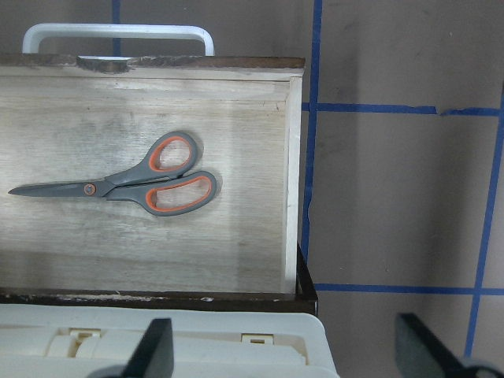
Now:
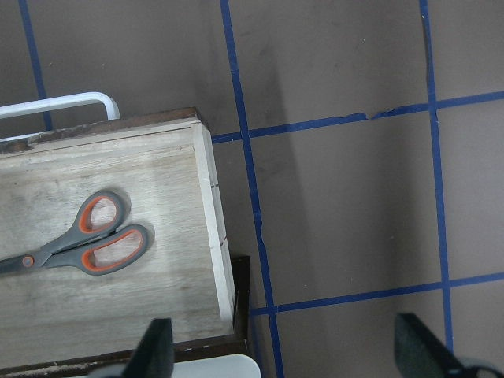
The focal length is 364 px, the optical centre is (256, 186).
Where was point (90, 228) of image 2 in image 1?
[158, 168]
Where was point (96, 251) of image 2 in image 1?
[159, 192]
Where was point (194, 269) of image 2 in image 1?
[254, 227]
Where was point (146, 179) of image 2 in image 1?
[223, 128]
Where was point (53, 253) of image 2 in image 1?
[116, 186]
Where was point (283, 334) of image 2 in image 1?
hidden
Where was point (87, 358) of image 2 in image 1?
[150, 293]
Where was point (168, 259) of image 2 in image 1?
[231, 213]
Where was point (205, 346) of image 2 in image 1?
[275, 300]
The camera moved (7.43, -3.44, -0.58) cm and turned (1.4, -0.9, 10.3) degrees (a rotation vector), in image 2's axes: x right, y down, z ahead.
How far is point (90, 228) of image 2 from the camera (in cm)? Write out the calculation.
Same point in image 1: (158, 168)
Lens distortion: small
Without the rotation = (158, 168) rotated by (-1.4, 0.9, -10.3) degrees = (163, 194)
Disparity in x = 163 - 90 = 73 px
Pixels from centre = 163 - 256 = -93 px
Depth = (focal length * move right - pixels from centre * move ahead) / disparity = (364 * 7.43 - (-93) * (-0.58)) / 73 = (2704.52 - 53.94) / 73 = 2650.58 / 73 = 36.3 cm
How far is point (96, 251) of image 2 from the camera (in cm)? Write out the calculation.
Same point in image 1: (159, 192)
Lens distortion: small
Without the rotation = (159, 192) rotated by (-1.4, 0.9, -10.3) degrees = (168, 218)
Disparity in x = 168 - 96 = 72 px
Pixels from centre = 168 - 256 = -88 px
Depth = (focal length * move right - pixels from centre * move ahead) / disparity = (364 * 7.43 - (-88) * (-0.58)) / 72 = (2704.52 - 51.04) / 72 = 2653.48 / 72 = 36.9 cm
